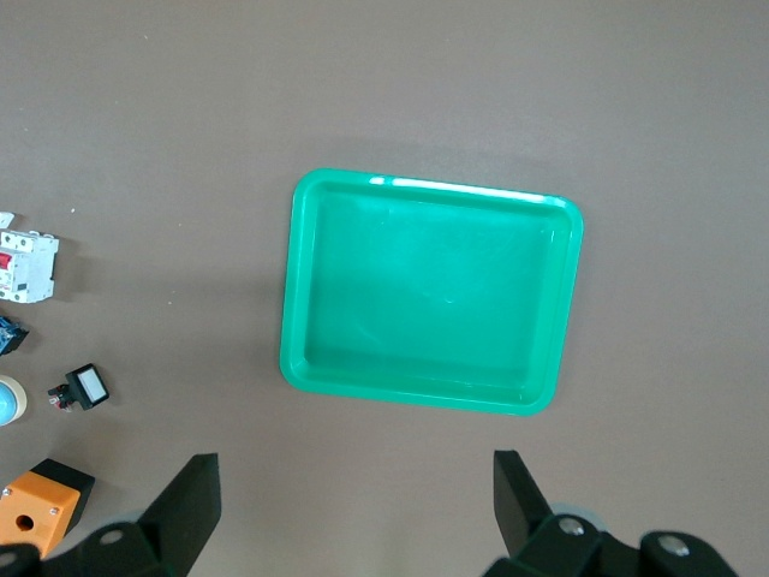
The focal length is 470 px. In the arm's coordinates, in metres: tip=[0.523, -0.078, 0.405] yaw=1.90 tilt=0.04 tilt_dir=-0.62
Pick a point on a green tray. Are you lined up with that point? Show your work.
Green tray: pixel (428, 289)
Where the gripper would land: (385, 293)
Gap right in the picture ≈ 0.052 m
Gap up in the picture ≈ 0.004 m
Picture right, in the arm's axes = (cos(yaw), sin(yaw)) = (cos(1.90), sin(1.90)) = (-0.323, 0.946)
Picture up, in the arm's axes = (-sin(yaw), cos(yaw)) = (-0.946, -0.323)
Move = gap right * picture right + gap up * picture up = 0.052 * (-0.323, 0.946) + 0.004 * (-0.946, -0.323) = (-0.021, 0.048) m
New position = tip + move = (0.523, -0.078) + (-0.021, 0.048) = (0.502, -0.030) m
Length of the move = sqrt((-0.021)^2 + 0.048^2) = 0.052 m
Lined up (within 0.02 m)? 0.052 >= 0.02, so no
